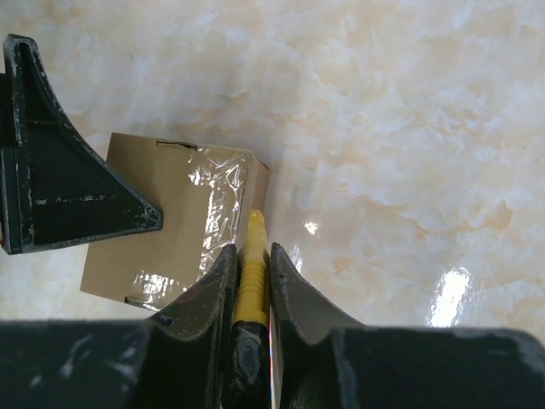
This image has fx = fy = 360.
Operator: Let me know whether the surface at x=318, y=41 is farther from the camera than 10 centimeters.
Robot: Yes.
